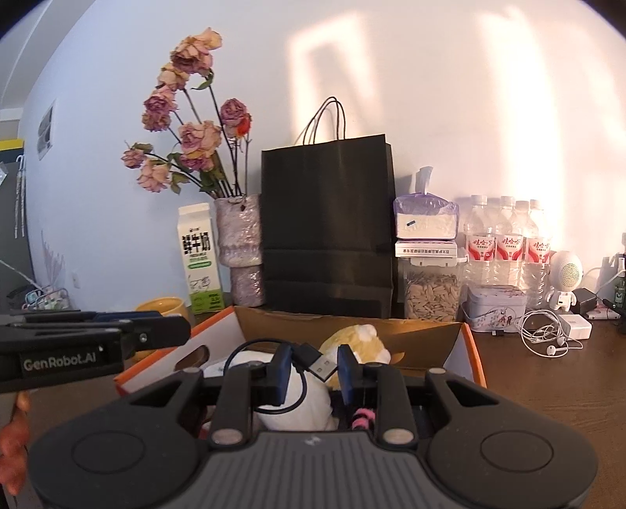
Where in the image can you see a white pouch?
(301, 407)

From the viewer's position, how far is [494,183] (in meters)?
0.474

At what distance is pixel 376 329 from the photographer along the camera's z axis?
35.6 cm

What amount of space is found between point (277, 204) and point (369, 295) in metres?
0.243

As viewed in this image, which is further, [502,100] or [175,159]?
[175,159]

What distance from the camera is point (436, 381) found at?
8.0cm

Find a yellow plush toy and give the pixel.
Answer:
(360, 347)

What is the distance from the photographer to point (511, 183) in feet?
1.505

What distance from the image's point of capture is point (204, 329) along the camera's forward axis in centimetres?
36.3

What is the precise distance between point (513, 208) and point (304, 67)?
54.9 cm

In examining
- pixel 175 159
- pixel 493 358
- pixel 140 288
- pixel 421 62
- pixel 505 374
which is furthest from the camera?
pixel 140 288

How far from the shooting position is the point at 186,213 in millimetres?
570

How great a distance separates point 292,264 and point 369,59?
0.483 m

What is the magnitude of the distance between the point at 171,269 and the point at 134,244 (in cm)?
22.9

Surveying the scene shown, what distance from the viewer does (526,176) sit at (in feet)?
1.445

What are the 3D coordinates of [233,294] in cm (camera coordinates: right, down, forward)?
(-18.2, 2.7, 64.1)

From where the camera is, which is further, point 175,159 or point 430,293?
point 175,159

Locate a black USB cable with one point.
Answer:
[313,362]

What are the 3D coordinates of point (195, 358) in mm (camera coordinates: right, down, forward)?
(-150, 97, 339)

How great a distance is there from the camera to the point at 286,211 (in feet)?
1.774
